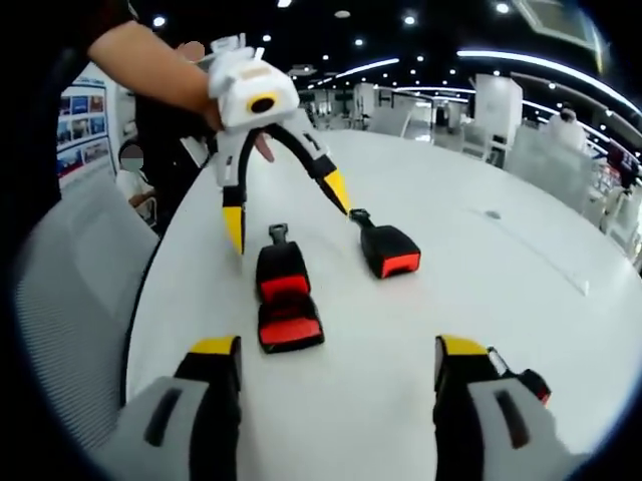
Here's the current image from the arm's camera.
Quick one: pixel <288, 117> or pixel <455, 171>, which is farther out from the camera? pixel <455, 171>
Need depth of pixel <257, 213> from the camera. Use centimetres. 35.7 cm
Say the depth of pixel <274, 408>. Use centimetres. 11.4 cm
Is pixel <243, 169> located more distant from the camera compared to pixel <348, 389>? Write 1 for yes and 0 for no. 1
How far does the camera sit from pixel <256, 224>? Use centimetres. 32.5 cm
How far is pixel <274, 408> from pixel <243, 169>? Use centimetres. 22.2 cm
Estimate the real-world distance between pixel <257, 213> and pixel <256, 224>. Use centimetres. 4.1 cm
